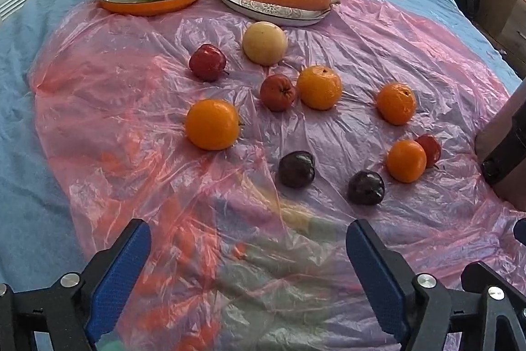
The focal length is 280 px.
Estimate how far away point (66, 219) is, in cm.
15.5
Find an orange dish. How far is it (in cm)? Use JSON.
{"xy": [114, 0], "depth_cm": 36.2}
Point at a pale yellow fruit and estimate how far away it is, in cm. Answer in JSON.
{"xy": [263, 39], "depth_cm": 28.5}
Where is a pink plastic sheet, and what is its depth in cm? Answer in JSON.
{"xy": [248, 314], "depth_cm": 14.2}
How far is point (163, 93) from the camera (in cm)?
23.0
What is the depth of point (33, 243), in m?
0.142
